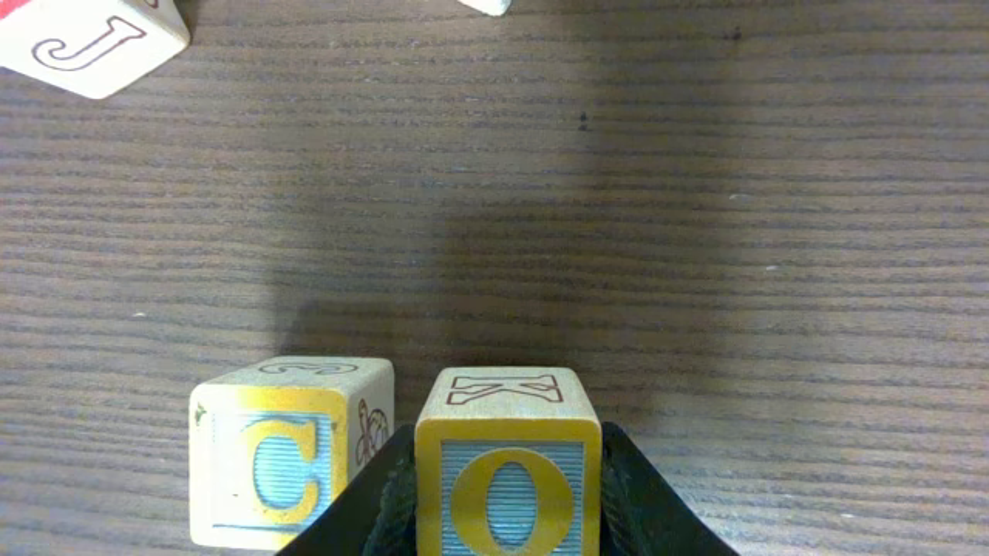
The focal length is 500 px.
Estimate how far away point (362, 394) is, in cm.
9.6
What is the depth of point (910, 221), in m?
0.110
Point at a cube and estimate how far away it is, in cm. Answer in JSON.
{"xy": [506, 427], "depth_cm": 7.6}
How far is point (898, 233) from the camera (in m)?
0.110
